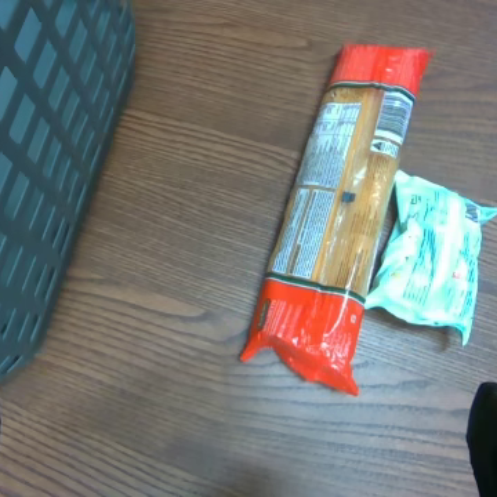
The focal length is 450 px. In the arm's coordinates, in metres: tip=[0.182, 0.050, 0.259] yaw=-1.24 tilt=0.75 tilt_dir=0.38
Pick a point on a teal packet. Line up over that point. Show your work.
Teal packet: at (424, 289)
Going straight down, the gripper lands at: (237, 393)
Offset right in the picture ≈ 0.139 m
Offset up in the picture ≈ 0.076 m
Picture right, in the arm's axes = (cos(yaw), sin(yaw)) = (cos(-1.24), sin(-1.24)) = (0.325, -0.946)
Picture up, in the arm's axes = (-sin(yaw), cos(yaw)) = (0.946, 0.325)
Move = offset right × picture right + offset up × picture up = 0.139 × (0.325, -0.946) + 0.076 × (0.946, 0.325) = (0.117, -0.107) m
Target = tip + move = (0.182, 0.050) + (0.117, -0.107) = (0.299, -0.057) m
Distance to move = √(0.117² + (-0.107)²) = 0.159 m
Lined up to begin with (within 0.02 m)? 0.159 ≥ 0.02, so no
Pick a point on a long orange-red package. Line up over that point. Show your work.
Long orange-red package: at (311, 303)
Going straight down, the gripper lands at: (237, 393)
Offset right in the picture ≈ 0.054 m
Offset up in the picture ≈ 0.064 m
Picture right, in the arm's axes = (cos(yaw), sin(yaw)) = (cos(-1.24), sin(-1.24)) = (0.325, -0.946)
Picture up, in the arm's axes = (-sin(yaw), cos(yaw)) = (0.946, 0.325)
Move = offset right × picture right + offset up × picture up = 0.054 × (0.325, -0.946) + 0.064 × (0.946, 0.325) = (0.078, -0.030) m
Target = tip + move = (0.182, 0.050) + (0.078, -0.030) = (0.260, 0.020) m
Distance to move = √(0.078² + (-0.030)²) = 0.084 m
Lined up to begin with (within 0.02 m)? 0.084 ≥ 0.02, so no
